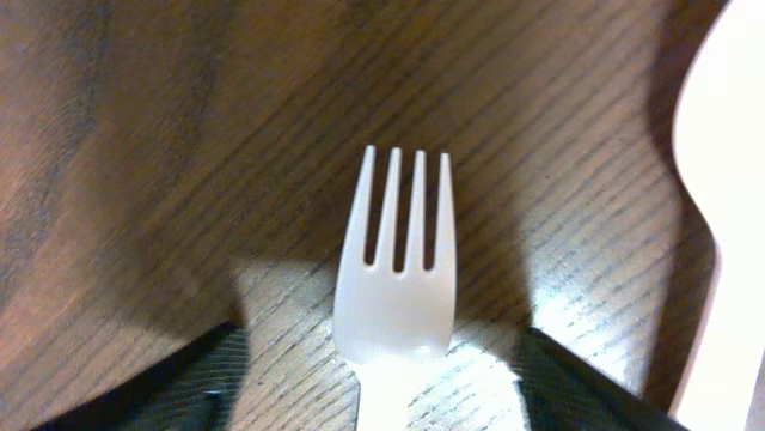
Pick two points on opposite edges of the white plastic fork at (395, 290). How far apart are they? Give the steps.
Actual size: about 2.7 cm
Endpoints: (337, 285), (455, 296)
Size in the image = sqrt((455 - 337)^2 + (296 - 285)^2) = 119 px
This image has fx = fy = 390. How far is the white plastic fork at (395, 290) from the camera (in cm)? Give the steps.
Depth = focal length * actual size / size in the image = 390 * 2.7 / 119 = 8.8 cm
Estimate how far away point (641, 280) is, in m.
0.090
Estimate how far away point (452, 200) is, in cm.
8.4
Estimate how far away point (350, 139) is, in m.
0.081
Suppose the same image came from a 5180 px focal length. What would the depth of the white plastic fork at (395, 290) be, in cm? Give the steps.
Depth = focal length * actual size / size in the image = 5180 * 2.7 / 119 = 117.5 cm
